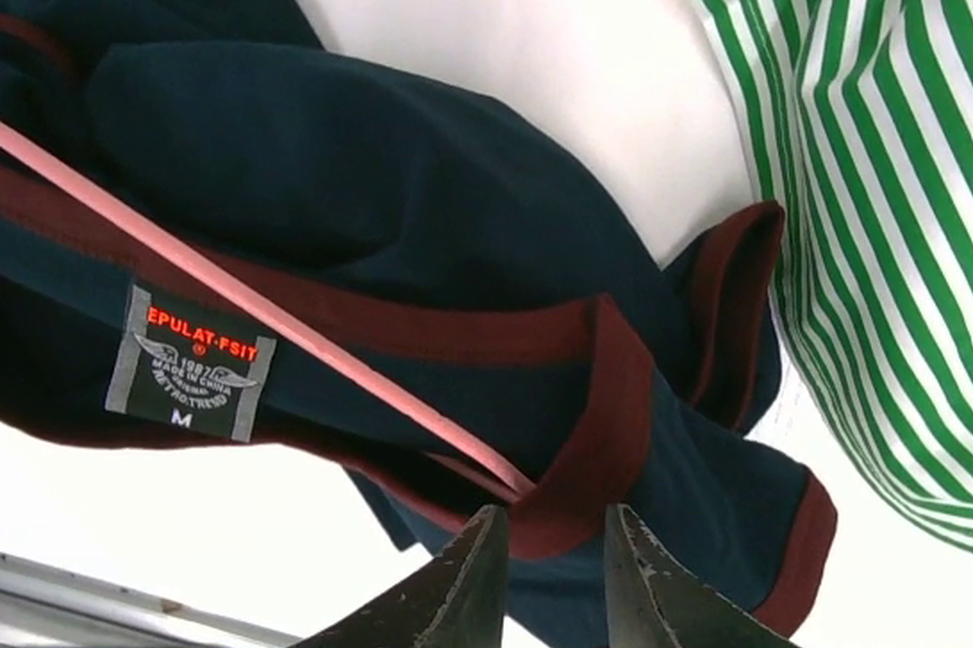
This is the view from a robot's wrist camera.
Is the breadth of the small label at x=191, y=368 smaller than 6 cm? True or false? True.
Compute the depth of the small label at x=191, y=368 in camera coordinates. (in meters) Approximately 0.201 m.
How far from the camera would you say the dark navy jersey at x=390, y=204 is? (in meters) Approximately 0.199 m.
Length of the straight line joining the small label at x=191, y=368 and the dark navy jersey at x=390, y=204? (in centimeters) Approximately 7.4 cm.
